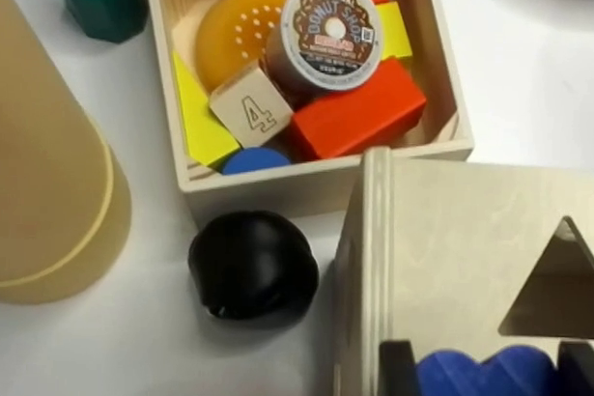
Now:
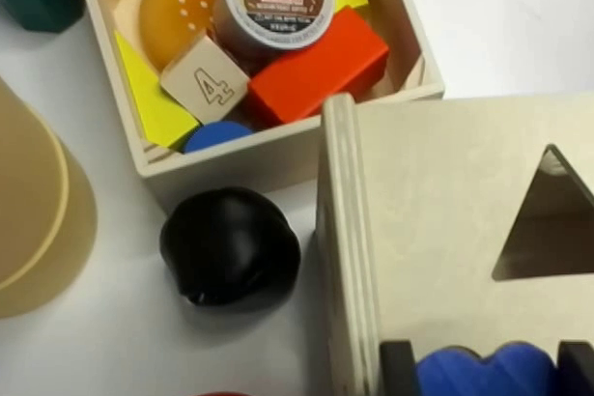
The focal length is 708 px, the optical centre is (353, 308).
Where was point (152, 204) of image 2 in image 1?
[186, 216]
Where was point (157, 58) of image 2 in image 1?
[209, 80]
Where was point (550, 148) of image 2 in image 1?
[565, 218]
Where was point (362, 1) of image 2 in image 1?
[407, 53]
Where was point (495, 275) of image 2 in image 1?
[501, 329]
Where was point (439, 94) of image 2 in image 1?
[468, 150]
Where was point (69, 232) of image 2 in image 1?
[105, 233]
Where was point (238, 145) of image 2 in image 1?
[276, 173]
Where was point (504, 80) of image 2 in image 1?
[530, 142]
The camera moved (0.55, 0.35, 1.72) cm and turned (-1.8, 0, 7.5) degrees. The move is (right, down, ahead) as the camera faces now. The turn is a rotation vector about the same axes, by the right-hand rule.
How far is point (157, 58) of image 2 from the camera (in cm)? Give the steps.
In image 1: (209, 80)
Lens distortion: small
With the camera's turn undone = (209, 80) rotated by (1.8, 0, -7.5) degrees = (177, 76)
Disparity in x = 177 - 157 = 20 px
Pixels from centre = 177 - 353 = -176 px
Depth = (focal length · move right - pixels from centre · move ahead) / disparity = (708 · 0.55 - (-176) · 1.72) / 20 = (389.4 - (-302.72)) / 20 = 692.12 / 20 = 34.6 cm
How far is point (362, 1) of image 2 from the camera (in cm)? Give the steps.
In image 1: (407, 53)
Lens distortion: small
With the camera's turn undone = (407, 53) rotated by (1.8, 0, -7.5) degrees = (372, 23)
Disparity in y = 23 - 1 = 22 px
Pixels from centre = 23 - 308 = -285 px
Depth = (focal length · move down - pixels from centre · move ahead) / disparity = (708 · 0.35 - (-285) · 1.72) / 22 = (247.8 - (-490.2)) / 22 = 738 / 22 = 33.5 cm
